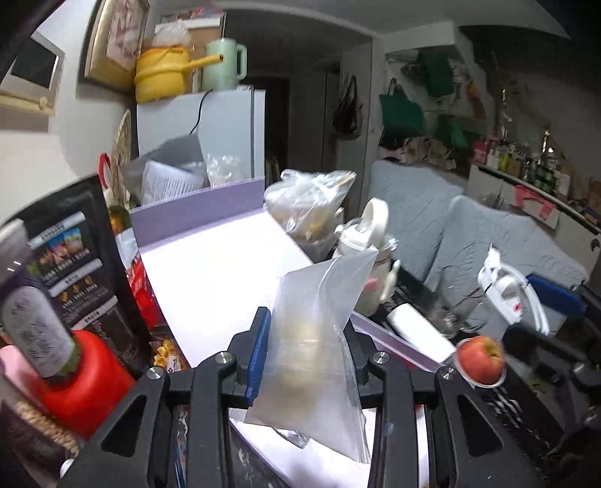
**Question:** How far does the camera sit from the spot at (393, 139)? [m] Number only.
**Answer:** 1.649

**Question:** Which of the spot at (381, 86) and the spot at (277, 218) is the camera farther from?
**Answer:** spot at (381, 86)

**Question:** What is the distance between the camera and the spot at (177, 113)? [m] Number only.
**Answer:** 0.640

